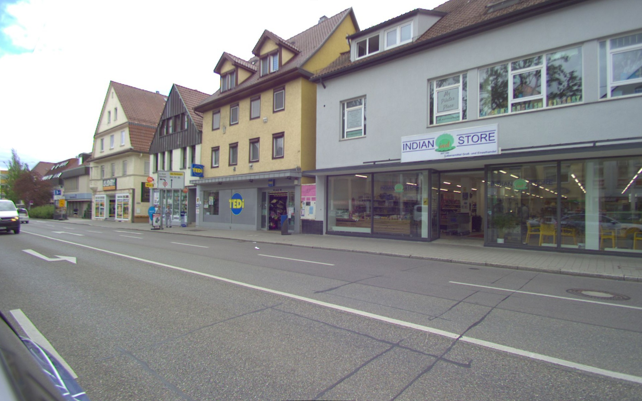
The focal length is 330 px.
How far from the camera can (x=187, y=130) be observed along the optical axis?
2639 centimetres

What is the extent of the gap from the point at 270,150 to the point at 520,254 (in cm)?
1406

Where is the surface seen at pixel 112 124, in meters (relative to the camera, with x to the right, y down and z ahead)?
(-23.05, -8.25, 37.75)

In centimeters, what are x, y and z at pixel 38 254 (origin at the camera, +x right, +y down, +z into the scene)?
(-888, 170, 1066)

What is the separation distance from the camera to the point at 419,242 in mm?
13700

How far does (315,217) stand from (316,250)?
16.6ft

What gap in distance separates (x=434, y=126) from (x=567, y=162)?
483 centimetres

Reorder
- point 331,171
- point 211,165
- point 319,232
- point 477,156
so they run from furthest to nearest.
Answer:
point 211,165
point 319,232
point 331,171
point 477,156

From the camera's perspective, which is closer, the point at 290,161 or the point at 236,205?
the point at 290,161

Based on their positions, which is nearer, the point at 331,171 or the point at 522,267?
the point at 522,267

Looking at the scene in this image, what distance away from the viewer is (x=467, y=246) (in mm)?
12199

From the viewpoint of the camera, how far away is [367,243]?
1385 centimetres

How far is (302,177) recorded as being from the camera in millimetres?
18284

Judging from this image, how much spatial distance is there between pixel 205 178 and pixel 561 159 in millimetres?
21286

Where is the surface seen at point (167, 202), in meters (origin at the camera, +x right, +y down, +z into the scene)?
(-12.87, 0.27, 28.83)

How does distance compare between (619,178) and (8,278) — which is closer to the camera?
(8,278)

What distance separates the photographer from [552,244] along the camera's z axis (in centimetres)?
1124

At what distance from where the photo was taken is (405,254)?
1073 cm

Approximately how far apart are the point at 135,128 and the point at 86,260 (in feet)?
96.4

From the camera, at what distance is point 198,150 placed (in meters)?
25.3

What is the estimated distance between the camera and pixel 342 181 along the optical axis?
18279 millimetres

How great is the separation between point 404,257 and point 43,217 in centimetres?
5353

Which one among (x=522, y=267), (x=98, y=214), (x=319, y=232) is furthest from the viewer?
(x=98, y=214)
